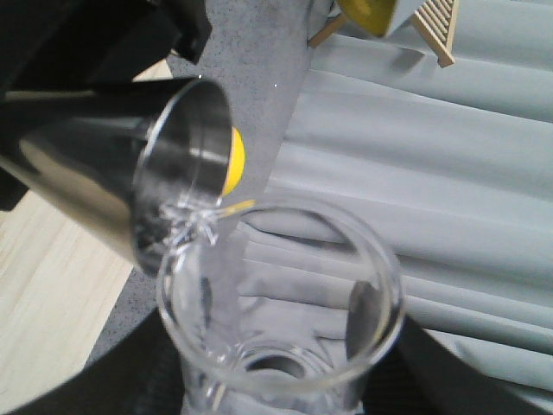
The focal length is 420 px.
distance from camera to the point at (126, 94) = 0.084 m
camera-to-point at (528, 303) distance = 0.627 m
sensor-to-point at (275, 111) distance = 0.711 m
far object the point at (225, 179) vs the point at (313, 164) = The point at (313, 164)
deeper of the point at (324, 52) and the point at (66, 201) = The point at (324, 52)
estimated 3D distance, the point at (324, 52) to the point at (313, 164) = 0.273 m
distance from the point at (225, 179) to the point at (66, 201) = 0.043 m
